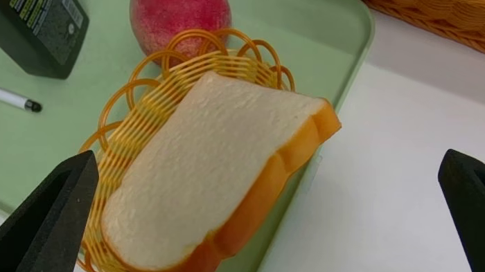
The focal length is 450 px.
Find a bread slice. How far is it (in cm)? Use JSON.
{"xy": [244, 130], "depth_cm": 25.2}
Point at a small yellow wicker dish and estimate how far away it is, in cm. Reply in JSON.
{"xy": [121, 137], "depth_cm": 29.5}
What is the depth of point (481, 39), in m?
0.322
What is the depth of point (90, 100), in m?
0.354
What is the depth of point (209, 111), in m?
0.279
